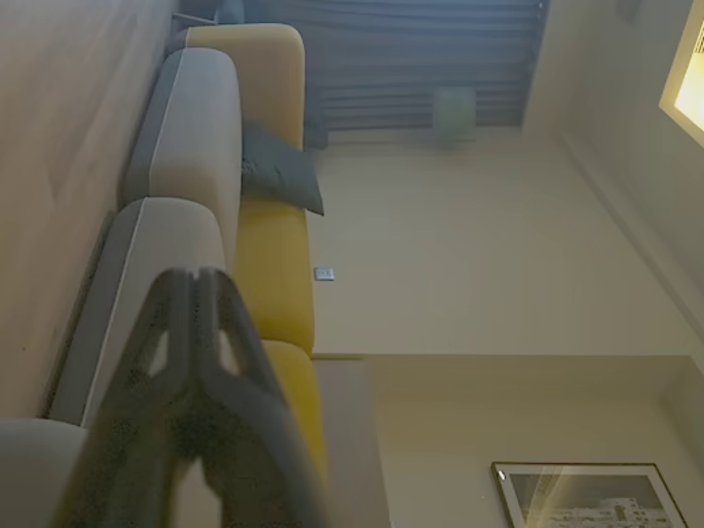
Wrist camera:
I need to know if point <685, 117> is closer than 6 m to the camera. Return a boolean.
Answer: True
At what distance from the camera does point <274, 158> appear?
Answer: It's roughly 306.7 cm from the lens.
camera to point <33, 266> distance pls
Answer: It's roughly 130.8 cm from the lens.
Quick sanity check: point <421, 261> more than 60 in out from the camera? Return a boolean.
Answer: True
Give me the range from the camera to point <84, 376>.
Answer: Around 137.7 cm.
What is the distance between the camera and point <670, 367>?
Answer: Point <670, 367> sits about 334.7 cm away.
